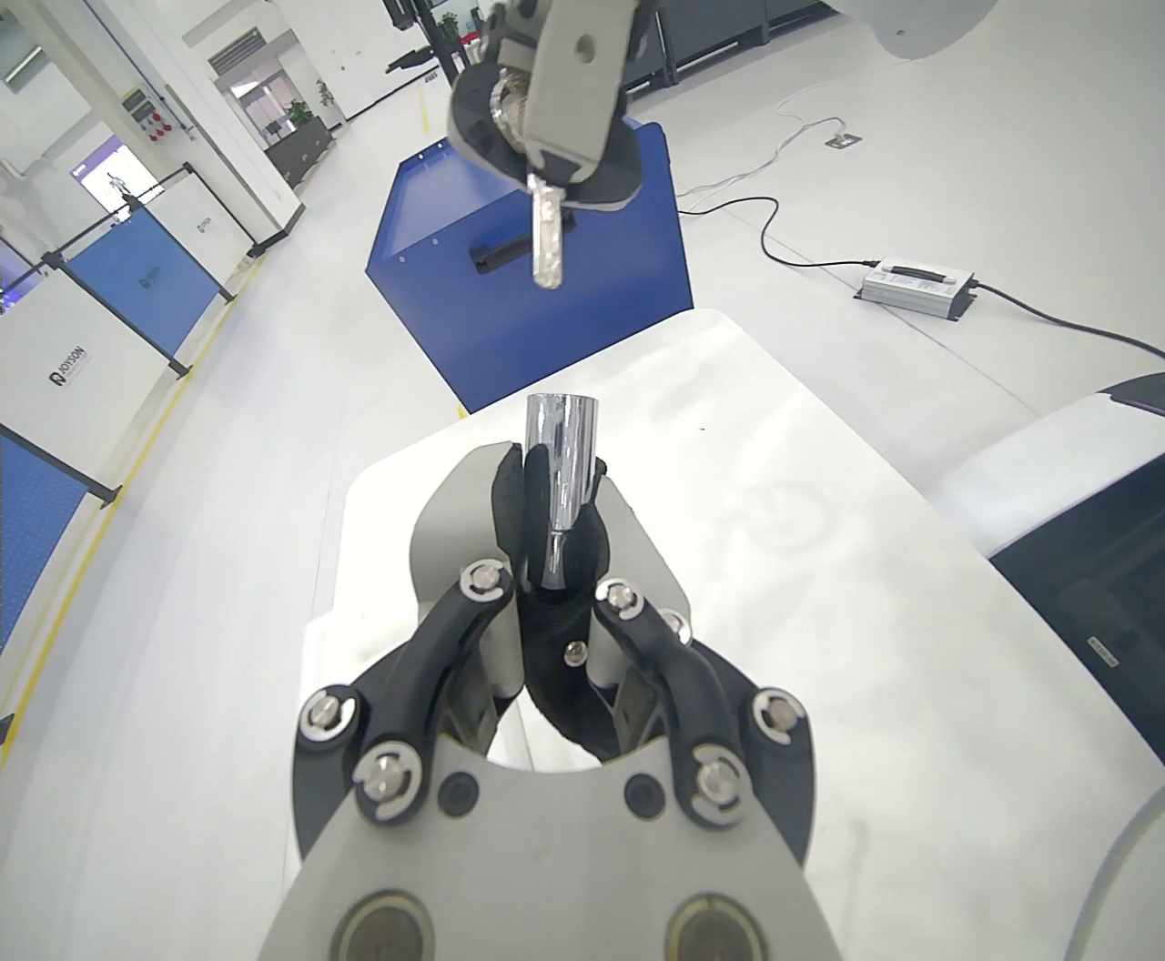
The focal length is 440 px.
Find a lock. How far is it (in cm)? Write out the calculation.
Location: (560, 455)
Edges: (555, 585), (562, 394)
Span in the image = √((562 − 555)² + (585 − 394)²) = 191 px
Actual span ≈ 4.9 cm
Distance = focal length × actual span / span in the image = 440 × 4.9 / 191 = 11.3 cm
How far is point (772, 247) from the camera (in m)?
1.631
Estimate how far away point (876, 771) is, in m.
0.261
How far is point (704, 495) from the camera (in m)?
0.428
